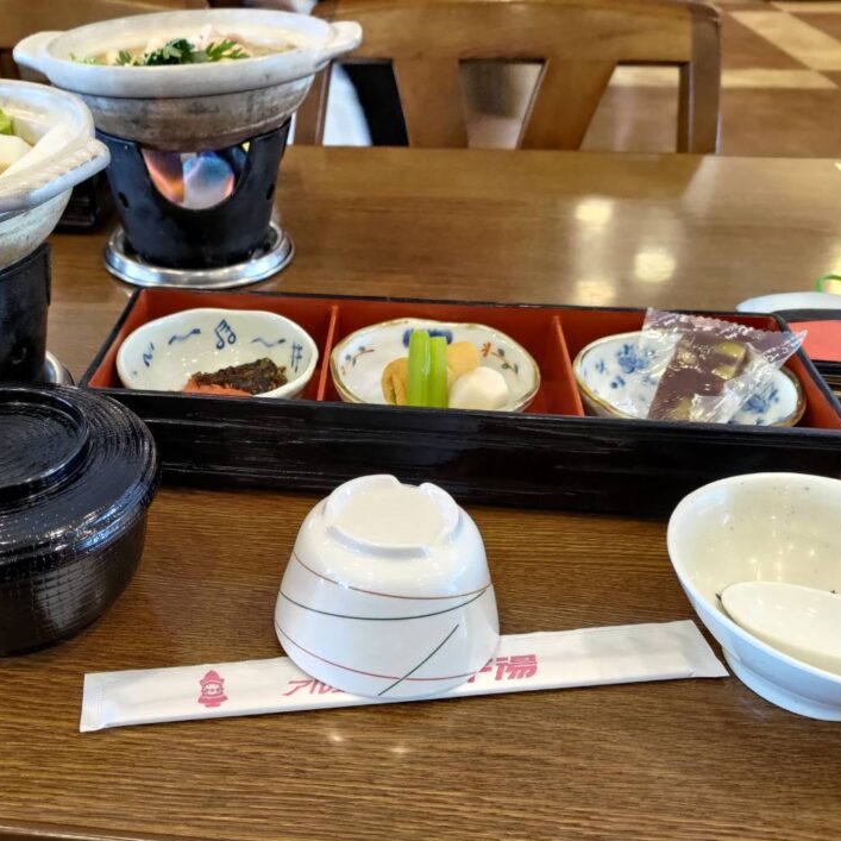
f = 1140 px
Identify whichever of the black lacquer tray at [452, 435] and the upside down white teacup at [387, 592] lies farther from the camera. the black lacquer tray
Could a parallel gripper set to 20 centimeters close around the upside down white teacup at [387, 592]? yep
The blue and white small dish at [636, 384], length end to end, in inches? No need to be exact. about 4 inches
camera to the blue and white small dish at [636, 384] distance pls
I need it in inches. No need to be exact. about 20 inches
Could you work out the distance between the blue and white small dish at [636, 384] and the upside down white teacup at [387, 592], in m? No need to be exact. about 0.20 meters
